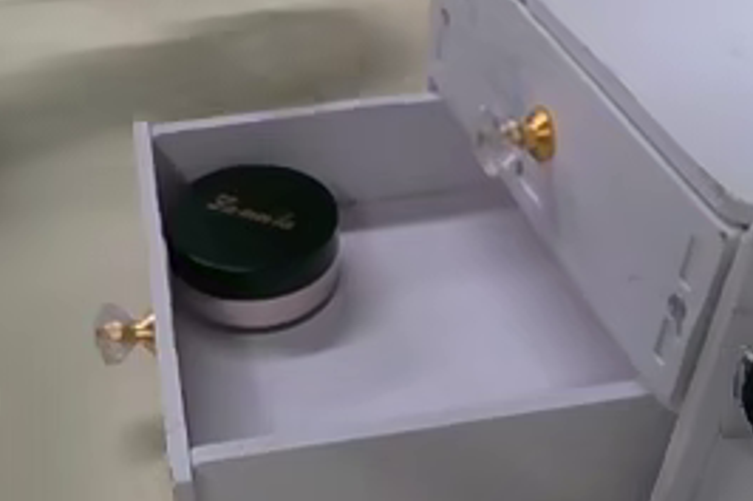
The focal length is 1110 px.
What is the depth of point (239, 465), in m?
0.255
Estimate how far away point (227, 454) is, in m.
0.253
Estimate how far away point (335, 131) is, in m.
0.369
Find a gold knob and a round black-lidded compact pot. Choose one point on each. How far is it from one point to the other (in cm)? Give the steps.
Gold knob: at (120, 332), depth ≈ 31.9 cm
Round black-lidded compact pot: at (253, 230), depth ≈ 34.0 cm
Difference in the image plane ≈ 4.8 cm
Depth difference = 34.0 − 31.9 = 2.1 cm
Straight-line distance = √(difference in the image plane² + depth difference²) = √(4.8² + 2.1²) = 5.2 cm
